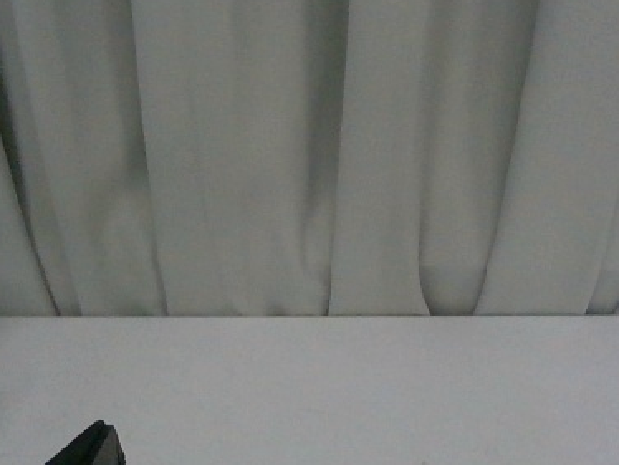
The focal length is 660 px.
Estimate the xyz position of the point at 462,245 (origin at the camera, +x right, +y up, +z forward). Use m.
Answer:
(0.125, -0.012, 0.542)

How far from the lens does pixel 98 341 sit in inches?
21.95

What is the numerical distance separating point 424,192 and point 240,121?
0.490ft

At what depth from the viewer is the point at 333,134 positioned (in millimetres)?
496

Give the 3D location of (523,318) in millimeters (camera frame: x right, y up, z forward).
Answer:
(191, -77, 583)

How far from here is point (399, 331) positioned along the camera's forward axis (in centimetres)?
56.7

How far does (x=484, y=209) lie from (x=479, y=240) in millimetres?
30

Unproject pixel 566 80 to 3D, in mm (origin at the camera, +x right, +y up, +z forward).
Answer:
(170, 100, 442)

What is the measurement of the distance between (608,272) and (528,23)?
0.740 feet

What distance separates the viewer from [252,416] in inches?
18.65

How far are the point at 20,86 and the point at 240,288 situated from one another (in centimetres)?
23.2

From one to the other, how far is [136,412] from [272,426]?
10.2 cm

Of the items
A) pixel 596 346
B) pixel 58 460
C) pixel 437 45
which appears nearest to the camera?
pixel 58 460

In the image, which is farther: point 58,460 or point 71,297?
point 71,297

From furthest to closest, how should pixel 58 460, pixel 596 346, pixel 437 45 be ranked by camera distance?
pixel 596 346 > pixel 437 45 > pixel 58 460

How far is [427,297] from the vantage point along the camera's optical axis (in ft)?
1.890

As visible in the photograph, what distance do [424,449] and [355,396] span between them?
70 millimetres

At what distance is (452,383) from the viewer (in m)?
0.505

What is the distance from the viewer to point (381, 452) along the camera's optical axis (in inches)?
17.33

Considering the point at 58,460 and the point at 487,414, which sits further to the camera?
the point at 487,414

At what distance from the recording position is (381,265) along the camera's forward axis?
1.785 feet

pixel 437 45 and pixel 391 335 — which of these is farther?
pixel 391 335

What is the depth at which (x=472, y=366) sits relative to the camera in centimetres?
52.4
